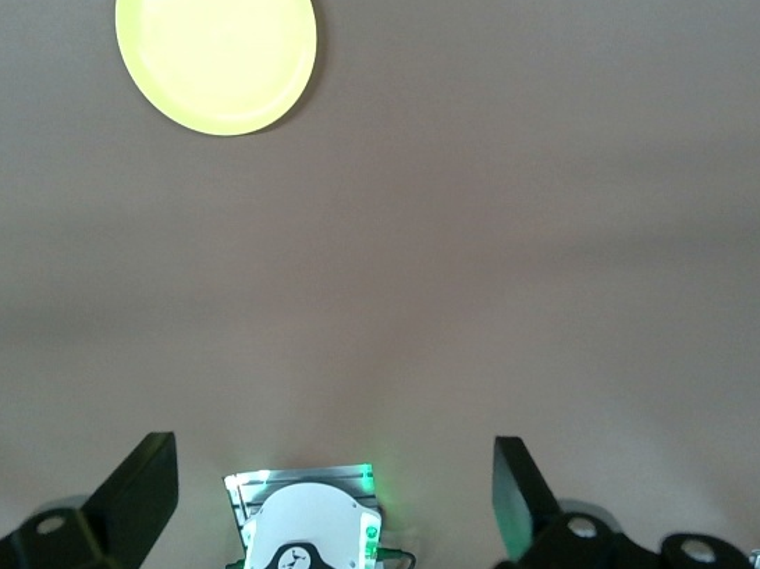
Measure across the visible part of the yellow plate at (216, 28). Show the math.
Real size ≈ 18.8 cm
Edges: (114, 27), (316, 27)
Apparent size = 316 − 114 = 202 px
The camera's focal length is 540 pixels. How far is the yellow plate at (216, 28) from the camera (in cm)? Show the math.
Distance = focal length × real size / apparent size = 540 × 18.8 / 202 = 50.3 cm
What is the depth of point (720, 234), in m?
0.58
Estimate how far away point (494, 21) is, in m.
0.51
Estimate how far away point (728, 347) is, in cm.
63.9
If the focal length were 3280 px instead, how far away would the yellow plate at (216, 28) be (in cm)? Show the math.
Distance = focal length × real size / apparent size = 3280 × 18.8 / 202 = 305.3 cm
